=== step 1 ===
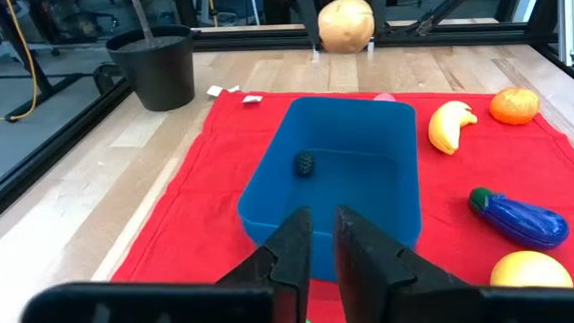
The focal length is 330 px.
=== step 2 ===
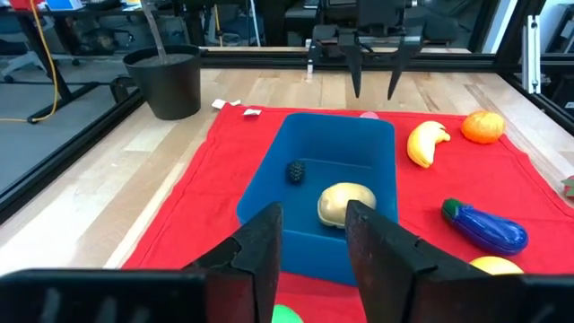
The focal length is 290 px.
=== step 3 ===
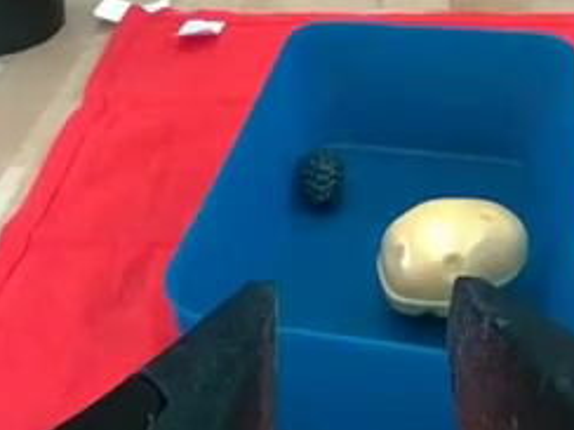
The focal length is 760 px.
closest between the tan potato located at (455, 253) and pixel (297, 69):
The tan potato located at (455, 253).
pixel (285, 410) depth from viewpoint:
25 centimeters.
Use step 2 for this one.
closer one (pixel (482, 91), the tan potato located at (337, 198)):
The tan potato located at (337, 198).
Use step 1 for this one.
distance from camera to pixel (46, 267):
28 centimeters.
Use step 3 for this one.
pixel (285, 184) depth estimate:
34 centimeters.
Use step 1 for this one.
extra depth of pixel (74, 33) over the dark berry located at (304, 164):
312 centimeters.
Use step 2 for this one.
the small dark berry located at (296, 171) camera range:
35 centimeters.
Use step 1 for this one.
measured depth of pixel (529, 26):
59 centimeters.
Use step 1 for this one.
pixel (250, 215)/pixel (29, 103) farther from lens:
Pixel (29, 103).
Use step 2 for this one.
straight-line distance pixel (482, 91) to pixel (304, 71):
36 centimeters.
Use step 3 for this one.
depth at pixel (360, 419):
24 centimeters.
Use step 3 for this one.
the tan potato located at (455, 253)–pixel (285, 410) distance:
8 centimeters.
